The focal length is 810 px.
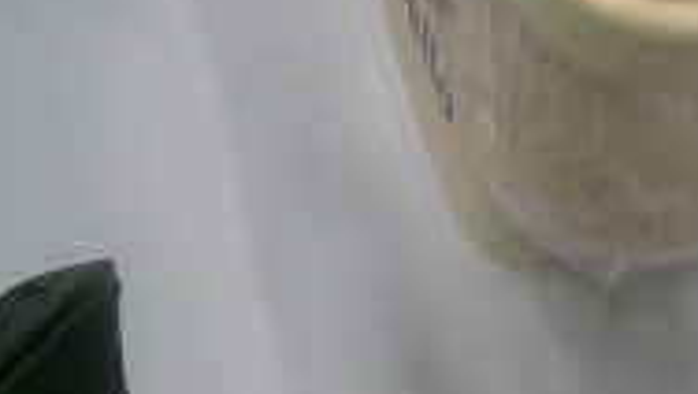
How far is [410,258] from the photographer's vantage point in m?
0.290

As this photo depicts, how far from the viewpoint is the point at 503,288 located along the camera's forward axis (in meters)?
0.285

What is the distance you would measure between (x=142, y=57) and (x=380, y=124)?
0.319ft

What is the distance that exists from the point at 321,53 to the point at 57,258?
0.128m

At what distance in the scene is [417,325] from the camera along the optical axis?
27.9 cm

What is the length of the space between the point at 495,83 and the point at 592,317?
11.8 cm

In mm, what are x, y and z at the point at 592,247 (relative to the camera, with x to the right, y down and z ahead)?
(68, 14, 224)

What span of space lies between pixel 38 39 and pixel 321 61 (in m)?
0.112

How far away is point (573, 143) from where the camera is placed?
0.186 meters

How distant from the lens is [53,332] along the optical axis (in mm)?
77

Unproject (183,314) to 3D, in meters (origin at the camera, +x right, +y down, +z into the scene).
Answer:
(-0.057, 0.041, 0.278)

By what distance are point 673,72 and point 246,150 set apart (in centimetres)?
17.9

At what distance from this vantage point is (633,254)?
22.7cm

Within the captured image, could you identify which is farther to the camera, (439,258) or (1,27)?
(1,27)

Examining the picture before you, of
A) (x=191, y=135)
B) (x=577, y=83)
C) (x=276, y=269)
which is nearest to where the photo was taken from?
(x=577, y=83)

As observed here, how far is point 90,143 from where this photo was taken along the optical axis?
30.7 cm

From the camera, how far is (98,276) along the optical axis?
0.088 meters

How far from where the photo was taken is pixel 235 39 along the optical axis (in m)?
0.328

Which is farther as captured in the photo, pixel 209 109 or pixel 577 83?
pixel 209 109

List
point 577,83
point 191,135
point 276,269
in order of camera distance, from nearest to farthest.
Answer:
point 577,83 < point 276,269 < point 191,135

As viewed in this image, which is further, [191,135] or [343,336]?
[191,135]

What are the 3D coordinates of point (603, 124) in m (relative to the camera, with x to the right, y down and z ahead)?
(0.056, -0.016, 0.178)

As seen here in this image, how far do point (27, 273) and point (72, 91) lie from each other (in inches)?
2.96
